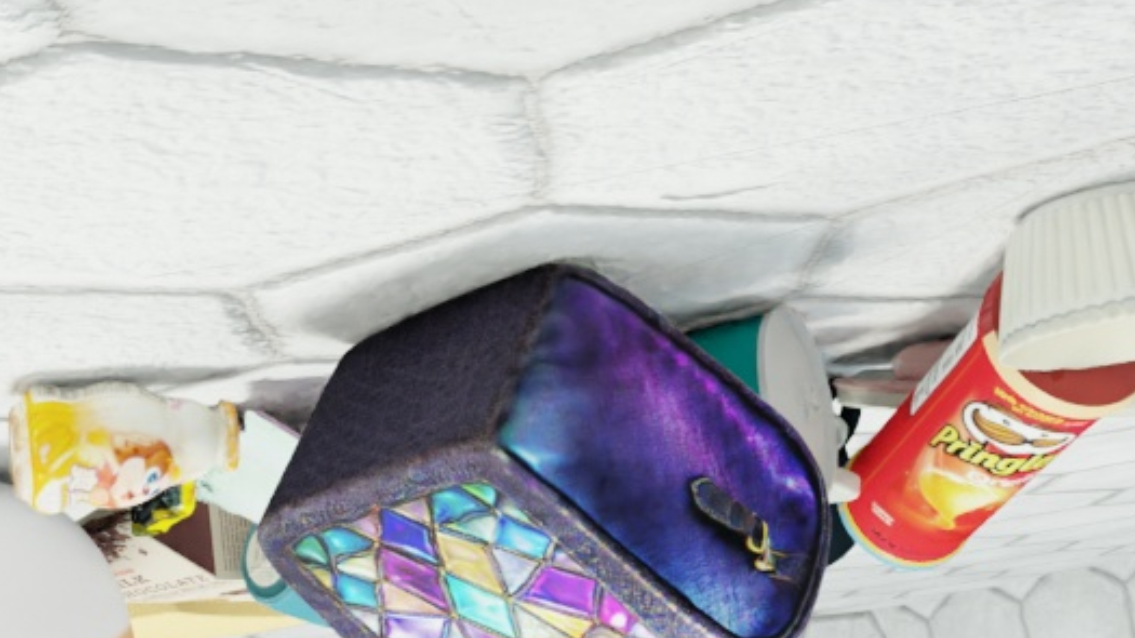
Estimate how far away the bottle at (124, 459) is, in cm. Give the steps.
Edge pixels: (10, 453), (238, 437)
Real size ≈ 11.2 cm
Size in pixels = √((238 - 10)² + (453 - 437)²) = 229 px
Focal length ≈ 1980 px
Distance = focal length × real size / size in pixels = 1980 × 11.2 / 229 = 96.8 cm
